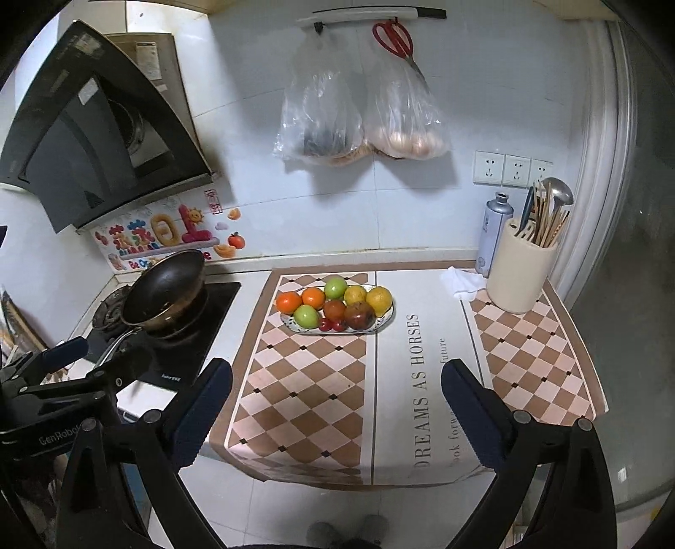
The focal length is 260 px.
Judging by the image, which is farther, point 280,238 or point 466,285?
point 280,238

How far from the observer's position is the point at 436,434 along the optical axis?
39.0cm

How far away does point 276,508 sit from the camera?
2.741 ft

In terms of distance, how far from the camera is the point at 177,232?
0.76 metres

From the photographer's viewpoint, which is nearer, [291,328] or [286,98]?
[286,98]

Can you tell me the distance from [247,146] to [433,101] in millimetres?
453

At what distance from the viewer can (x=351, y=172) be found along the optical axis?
606 mm

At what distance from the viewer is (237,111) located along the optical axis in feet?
1.64

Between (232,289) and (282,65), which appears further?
(232,289)

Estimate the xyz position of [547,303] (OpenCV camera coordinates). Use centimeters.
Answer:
(59.2, 4.4, 55.6)

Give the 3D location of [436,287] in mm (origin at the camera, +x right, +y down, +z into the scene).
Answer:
(268, 1, 668)

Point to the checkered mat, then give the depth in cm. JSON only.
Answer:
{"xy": [308, 401], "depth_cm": 48.1}

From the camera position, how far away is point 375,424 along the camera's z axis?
42.8cm

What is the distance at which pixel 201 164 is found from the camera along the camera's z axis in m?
0.52

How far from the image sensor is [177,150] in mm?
472

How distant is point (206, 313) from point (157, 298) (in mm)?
186

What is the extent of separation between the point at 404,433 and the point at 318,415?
0.16 metres

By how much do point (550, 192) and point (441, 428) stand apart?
534 millimetres
